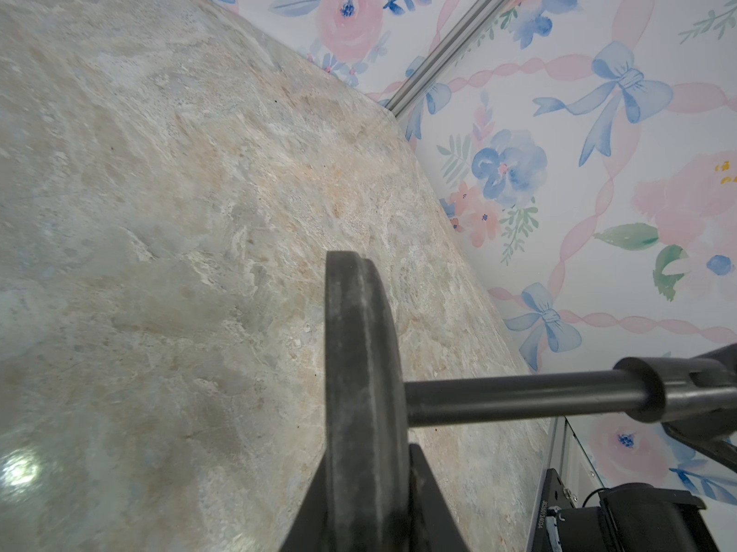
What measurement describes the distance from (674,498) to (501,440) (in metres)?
0.170

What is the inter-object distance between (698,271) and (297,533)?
70.2cm

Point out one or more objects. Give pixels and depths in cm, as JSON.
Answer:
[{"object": "thin black rod", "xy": [513, 399], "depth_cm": 11.8}]

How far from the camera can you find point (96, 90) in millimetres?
231

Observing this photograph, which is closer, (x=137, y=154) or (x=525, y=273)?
(x=137, y=154)

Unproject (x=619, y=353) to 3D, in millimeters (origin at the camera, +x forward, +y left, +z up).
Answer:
(562, -467, -136)

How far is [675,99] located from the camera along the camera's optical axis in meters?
0.495

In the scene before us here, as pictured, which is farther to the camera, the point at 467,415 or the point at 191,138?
the point at 191,138

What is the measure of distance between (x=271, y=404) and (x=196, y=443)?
5.0 cm

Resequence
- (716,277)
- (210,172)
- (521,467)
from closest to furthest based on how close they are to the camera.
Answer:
(210,172) → (521,467) → (716,277)

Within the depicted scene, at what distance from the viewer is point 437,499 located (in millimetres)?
69

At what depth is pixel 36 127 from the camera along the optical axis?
19.3 cm

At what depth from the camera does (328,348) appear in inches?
3.10

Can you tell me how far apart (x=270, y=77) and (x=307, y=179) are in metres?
0.157

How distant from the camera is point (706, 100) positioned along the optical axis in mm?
475

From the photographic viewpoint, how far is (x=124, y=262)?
19.3 cm

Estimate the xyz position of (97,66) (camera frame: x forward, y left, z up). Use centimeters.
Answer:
(24.2, 20.6, 15.0)

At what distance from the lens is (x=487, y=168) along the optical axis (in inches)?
26.41
